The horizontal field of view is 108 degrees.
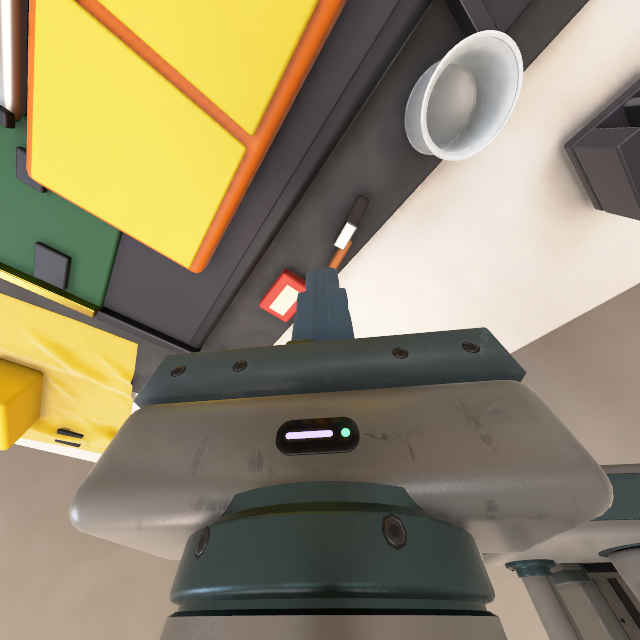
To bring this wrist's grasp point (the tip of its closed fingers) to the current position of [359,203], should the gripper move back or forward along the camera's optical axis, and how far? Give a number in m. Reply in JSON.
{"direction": "forward", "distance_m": 0.073}

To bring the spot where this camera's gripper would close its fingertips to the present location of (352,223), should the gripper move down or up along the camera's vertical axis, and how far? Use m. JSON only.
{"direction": "up", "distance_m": 0.075}

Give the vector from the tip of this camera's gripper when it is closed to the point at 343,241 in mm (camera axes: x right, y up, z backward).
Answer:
(24, 60, -95)

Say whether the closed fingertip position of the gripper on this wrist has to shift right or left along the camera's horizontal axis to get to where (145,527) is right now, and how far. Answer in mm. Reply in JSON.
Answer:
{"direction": "left", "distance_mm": 38}

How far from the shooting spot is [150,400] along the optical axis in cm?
6.8

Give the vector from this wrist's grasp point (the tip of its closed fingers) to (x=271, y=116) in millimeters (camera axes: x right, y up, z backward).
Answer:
(-38, 122, -8)

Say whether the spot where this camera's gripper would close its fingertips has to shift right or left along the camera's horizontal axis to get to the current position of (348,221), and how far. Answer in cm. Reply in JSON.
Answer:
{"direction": "right", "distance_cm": 2.8}

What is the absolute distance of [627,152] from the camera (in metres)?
0.179

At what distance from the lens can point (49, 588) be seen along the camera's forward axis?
112.8 centimetres

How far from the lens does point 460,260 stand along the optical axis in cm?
29.6

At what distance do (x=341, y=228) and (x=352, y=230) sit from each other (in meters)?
0.013

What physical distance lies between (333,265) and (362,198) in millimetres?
77

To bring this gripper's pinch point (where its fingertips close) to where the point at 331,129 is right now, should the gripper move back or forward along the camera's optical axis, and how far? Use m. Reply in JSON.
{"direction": "forward", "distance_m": 0.034}

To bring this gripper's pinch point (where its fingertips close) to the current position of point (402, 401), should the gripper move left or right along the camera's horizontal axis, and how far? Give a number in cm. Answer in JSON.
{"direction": "right", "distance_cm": 1.8}

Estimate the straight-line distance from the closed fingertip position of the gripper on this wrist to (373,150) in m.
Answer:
0.154

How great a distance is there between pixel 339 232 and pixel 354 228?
17 millimetres

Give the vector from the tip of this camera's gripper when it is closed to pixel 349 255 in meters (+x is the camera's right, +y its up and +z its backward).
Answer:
(0.034, 0.052, -0.122)

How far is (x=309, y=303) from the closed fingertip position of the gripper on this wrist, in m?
0.045

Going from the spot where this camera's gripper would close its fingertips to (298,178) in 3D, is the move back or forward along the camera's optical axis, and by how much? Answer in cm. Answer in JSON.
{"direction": "forward", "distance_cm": 5.6}

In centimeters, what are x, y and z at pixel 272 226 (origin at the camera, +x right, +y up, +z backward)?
(-5.0, 9.8, -24.4)
